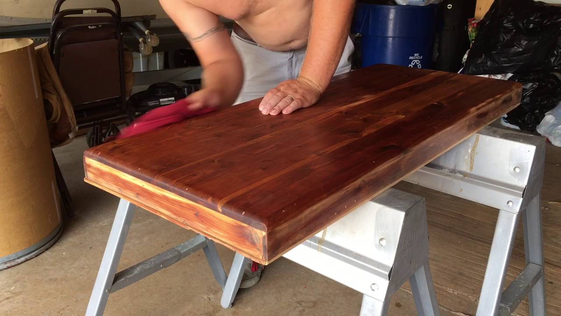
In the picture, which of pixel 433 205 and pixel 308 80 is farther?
pixel 433 205

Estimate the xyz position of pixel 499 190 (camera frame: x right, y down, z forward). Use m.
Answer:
(0.56, 0.08, 1.25)

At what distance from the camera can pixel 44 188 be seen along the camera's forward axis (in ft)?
7.19

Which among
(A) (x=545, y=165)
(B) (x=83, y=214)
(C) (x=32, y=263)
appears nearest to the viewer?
(C) (x=32, y=263)

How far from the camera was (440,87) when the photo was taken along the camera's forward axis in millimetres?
1367

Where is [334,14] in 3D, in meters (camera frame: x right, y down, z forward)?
(0.14, -0.36, 1.24)

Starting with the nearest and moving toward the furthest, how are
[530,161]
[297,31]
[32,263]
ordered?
[530,161] → [297,31] → [32,263]

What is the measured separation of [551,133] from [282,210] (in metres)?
3.37

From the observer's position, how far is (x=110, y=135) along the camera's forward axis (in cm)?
338

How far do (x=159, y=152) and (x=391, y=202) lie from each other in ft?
1.40

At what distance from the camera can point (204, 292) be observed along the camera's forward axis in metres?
1.93

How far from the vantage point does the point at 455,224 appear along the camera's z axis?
2436mm

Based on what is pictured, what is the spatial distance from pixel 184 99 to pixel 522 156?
844 mm

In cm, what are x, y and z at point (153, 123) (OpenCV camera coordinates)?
(-27, -7, 103)

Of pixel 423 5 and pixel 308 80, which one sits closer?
pixel 308 80

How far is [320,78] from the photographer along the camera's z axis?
123cm

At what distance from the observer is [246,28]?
1.75m

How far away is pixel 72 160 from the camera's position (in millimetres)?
3266

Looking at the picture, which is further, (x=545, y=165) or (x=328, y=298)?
(x=545, y=165)

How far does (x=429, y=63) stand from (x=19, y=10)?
2923 mm

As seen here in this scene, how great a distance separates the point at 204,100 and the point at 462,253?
152 centimetres

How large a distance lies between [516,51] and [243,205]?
3382 mm

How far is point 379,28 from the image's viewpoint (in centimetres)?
360
